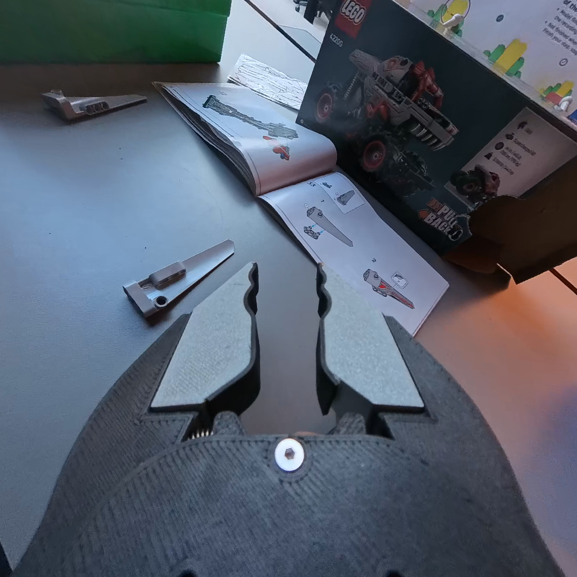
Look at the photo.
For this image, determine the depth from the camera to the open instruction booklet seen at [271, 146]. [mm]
~245 millimeters

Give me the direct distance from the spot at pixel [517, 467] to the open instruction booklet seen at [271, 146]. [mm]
~347 millimeters

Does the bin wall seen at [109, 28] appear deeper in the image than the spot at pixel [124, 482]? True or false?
true

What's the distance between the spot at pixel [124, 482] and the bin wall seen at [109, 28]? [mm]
~388 millimeters

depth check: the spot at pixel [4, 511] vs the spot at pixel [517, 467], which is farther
the spot at pixel [517, 467]

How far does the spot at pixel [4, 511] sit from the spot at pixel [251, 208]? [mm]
~227 millimeters

